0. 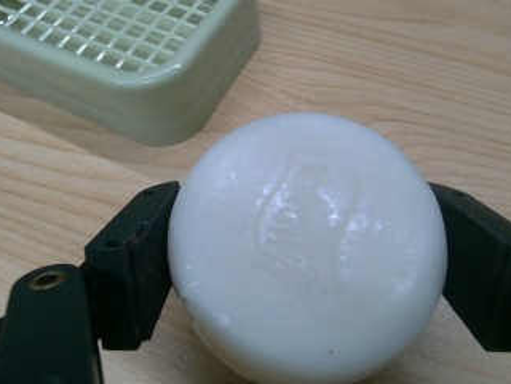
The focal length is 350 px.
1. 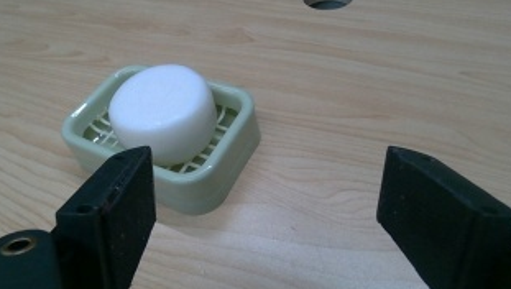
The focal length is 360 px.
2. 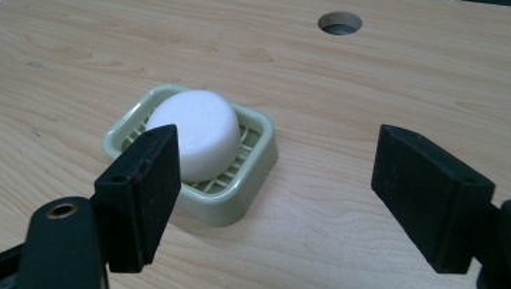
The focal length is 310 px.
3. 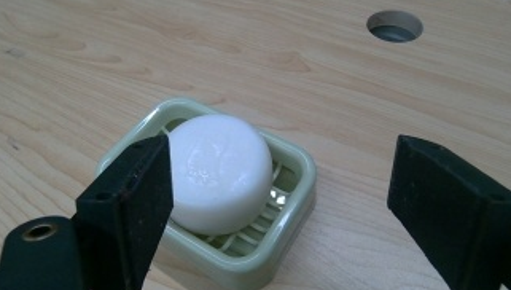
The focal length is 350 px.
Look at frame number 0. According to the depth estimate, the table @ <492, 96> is 0.15 m from the camera.
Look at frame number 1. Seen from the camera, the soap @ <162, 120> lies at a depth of 0.20 m.
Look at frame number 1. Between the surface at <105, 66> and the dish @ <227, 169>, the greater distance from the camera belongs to the surface at <105, 66>.
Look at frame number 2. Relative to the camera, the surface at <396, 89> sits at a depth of 0.28 m.
